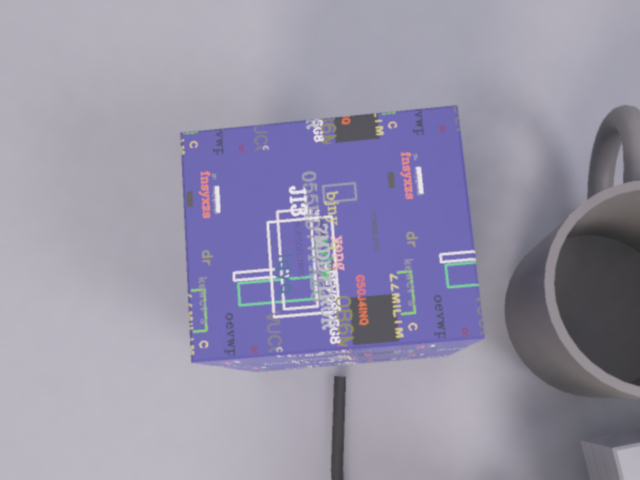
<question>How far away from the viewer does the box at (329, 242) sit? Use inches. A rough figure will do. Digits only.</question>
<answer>9</answer>
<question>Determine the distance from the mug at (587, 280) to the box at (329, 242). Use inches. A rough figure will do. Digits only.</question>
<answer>6</answer>
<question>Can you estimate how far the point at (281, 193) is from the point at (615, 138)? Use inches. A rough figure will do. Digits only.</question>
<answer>6</answer>
